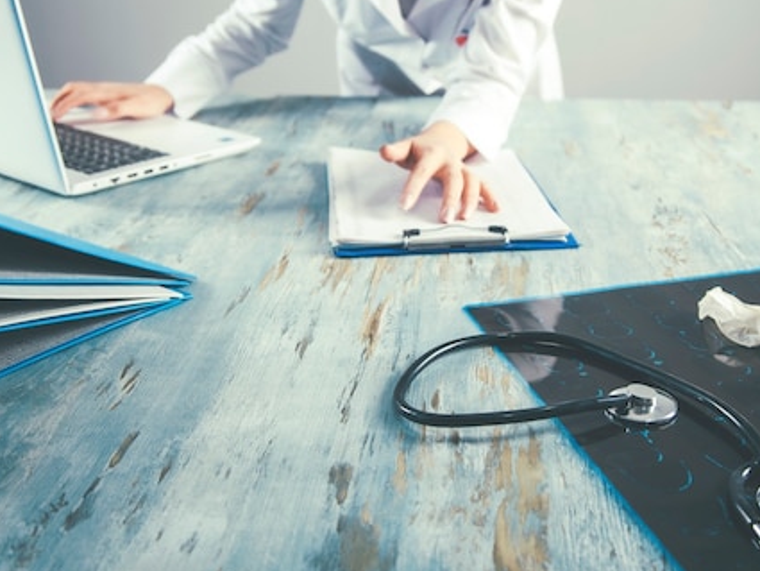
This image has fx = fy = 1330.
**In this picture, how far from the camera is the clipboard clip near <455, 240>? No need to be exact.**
~1.2 m

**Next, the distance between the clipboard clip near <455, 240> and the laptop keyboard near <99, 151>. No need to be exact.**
~0.4 m

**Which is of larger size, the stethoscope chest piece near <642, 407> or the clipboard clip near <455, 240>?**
The clipboard clip

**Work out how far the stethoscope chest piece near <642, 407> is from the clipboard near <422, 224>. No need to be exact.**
~0.4 m

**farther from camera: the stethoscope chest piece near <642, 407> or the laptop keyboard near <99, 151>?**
The laptop keyboard

